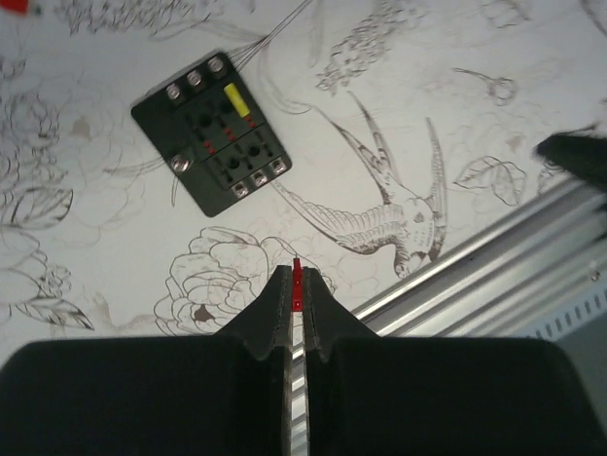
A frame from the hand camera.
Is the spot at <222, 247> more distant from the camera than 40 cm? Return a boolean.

False

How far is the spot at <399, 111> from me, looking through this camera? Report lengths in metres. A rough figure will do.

Roughly 0.27 m.

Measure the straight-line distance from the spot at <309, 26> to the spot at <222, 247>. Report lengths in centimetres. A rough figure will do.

They're about 16 cm apart.

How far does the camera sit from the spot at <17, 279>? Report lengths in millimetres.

Estimated at 259 mm.

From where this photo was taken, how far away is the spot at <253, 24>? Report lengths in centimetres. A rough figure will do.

Looks like 23 cm.

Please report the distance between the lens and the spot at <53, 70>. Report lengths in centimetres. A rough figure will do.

Close to 22 cm.

